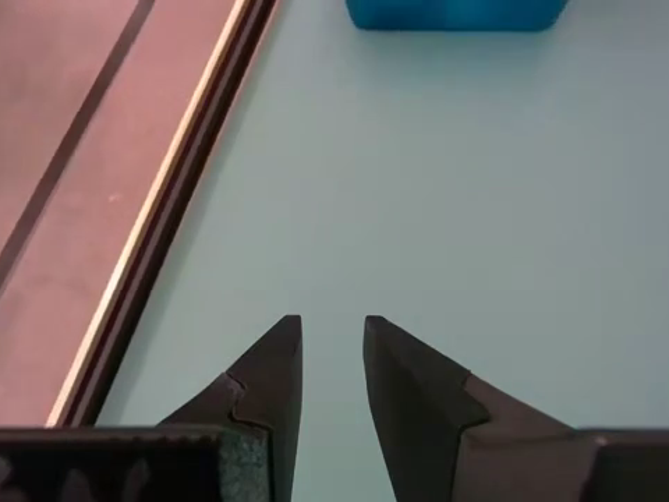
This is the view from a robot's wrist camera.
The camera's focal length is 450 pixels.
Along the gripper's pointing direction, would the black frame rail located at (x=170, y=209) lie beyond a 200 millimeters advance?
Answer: Yes
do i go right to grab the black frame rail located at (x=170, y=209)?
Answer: No
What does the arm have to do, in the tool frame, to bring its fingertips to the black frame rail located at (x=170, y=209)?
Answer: 110 millimeters left, 35 millimeters down and 260 millimeters forward
